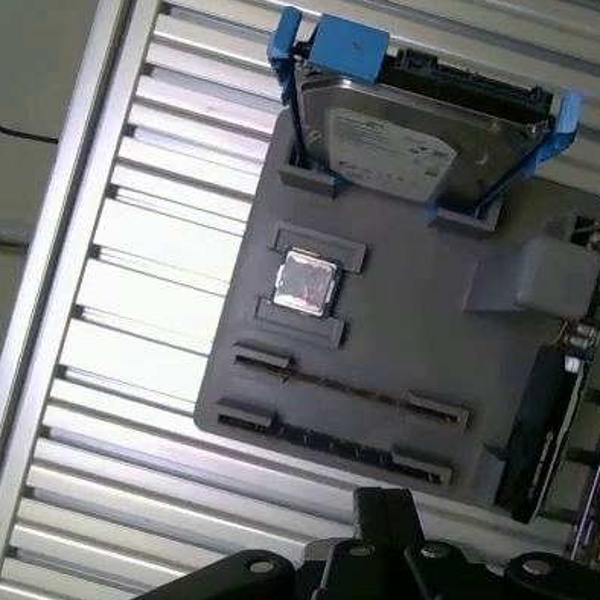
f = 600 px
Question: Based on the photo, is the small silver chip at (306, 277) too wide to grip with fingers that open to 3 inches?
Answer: no

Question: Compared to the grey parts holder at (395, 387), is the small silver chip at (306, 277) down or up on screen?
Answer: up

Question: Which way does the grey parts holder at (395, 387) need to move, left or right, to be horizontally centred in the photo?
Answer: left

